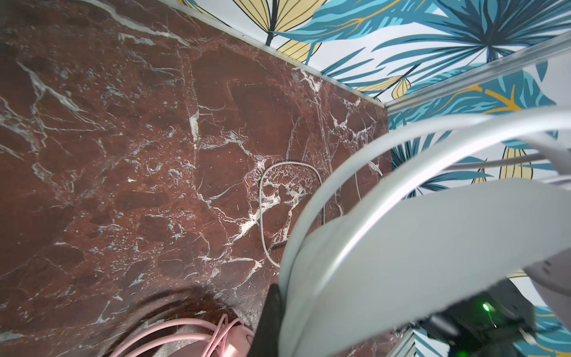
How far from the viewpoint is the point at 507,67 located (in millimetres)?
516

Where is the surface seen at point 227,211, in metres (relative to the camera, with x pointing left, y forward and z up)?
(0.090, 0.315, -0.048)

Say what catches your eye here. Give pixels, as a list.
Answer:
- headband [401,247]

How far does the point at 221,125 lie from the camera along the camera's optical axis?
0.320 m

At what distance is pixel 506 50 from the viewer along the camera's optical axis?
1.615 ft

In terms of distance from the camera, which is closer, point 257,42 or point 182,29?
point 182,29

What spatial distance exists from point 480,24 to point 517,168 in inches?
13.61

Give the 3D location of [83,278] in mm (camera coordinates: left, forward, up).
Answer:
(213, 211, -99)

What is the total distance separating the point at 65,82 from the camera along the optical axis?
215 mm

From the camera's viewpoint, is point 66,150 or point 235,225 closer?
point 66,150

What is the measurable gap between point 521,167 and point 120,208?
2.737 feet

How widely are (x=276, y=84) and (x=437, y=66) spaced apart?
464 mm

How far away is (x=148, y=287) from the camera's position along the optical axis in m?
0.245

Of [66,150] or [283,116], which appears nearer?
[66,150]

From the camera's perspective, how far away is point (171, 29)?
0.285m

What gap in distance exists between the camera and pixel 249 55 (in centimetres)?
36.3

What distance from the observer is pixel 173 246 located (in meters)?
0.265

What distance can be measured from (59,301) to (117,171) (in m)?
0.131
